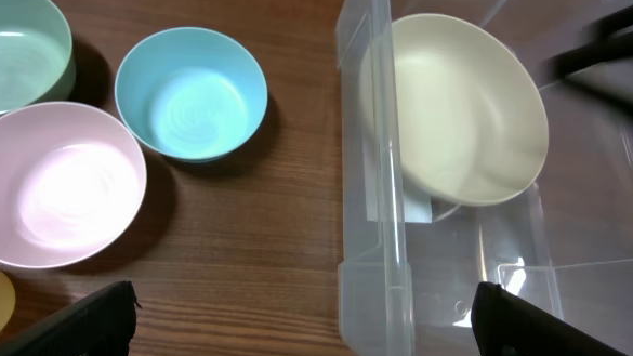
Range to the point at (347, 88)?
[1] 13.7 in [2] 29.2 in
[1] 13.7 in

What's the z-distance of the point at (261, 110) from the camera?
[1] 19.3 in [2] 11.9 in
[2] 11.9 in

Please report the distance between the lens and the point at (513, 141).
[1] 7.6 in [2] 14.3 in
[2] 14.3 in

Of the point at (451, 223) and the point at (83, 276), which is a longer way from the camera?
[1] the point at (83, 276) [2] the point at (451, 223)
[2] the point at (451, 223)

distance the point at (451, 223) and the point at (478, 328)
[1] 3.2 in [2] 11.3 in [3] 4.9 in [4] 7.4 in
[2] 11.3 in

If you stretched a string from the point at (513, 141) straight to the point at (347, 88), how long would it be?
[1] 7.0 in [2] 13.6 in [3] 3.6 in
[1] 7.0 in

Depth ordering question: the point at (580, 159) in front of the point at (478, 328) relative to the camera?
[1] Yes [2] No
[2] No

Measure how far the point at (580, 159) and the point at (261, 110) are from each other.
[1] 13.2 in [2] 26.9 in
[1] 13.2 in

